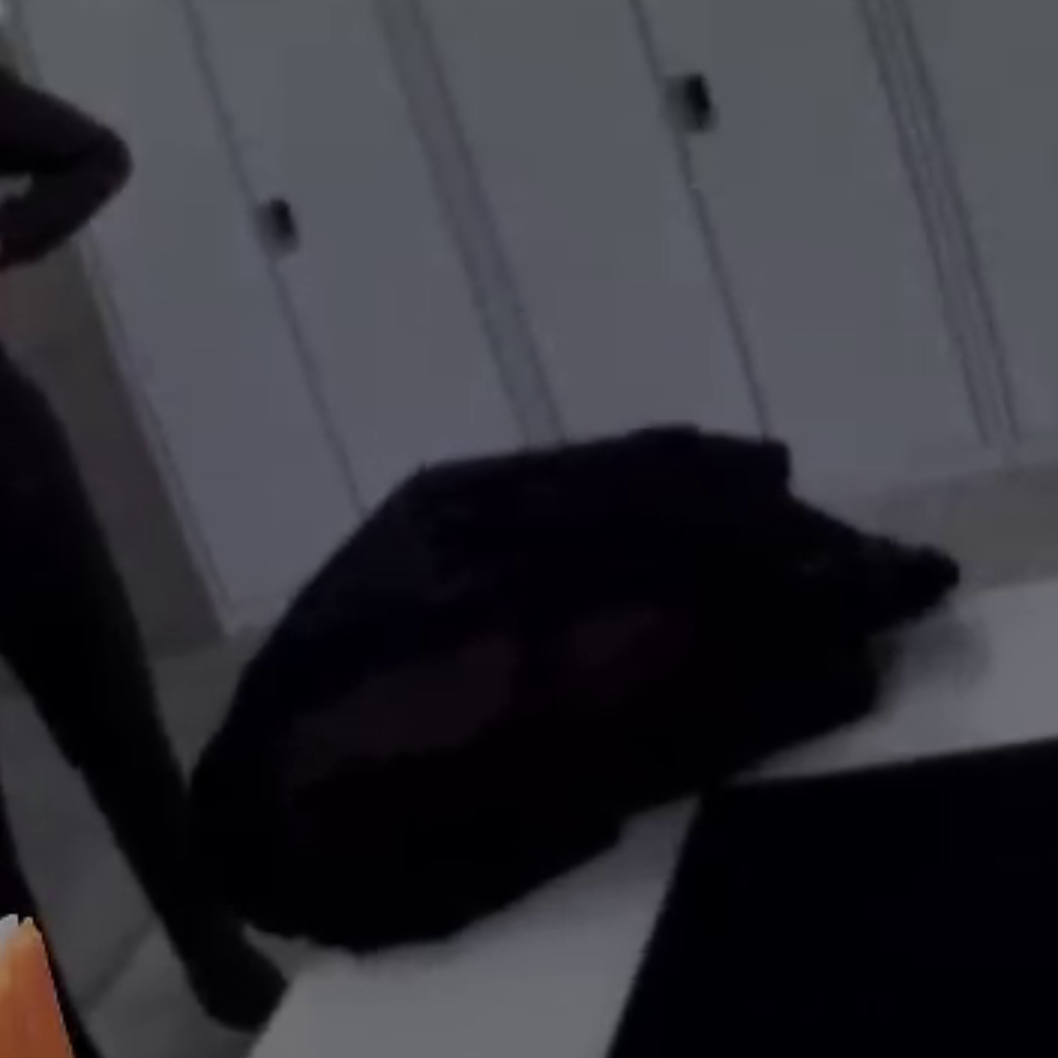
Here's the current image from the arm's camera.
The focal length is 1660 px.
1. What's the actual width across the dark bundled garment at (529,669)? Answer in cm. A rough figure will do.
Around 40cm, I'd say.
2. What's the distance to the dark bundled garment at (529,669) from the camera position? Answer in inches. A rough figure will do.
Maybe 32in.
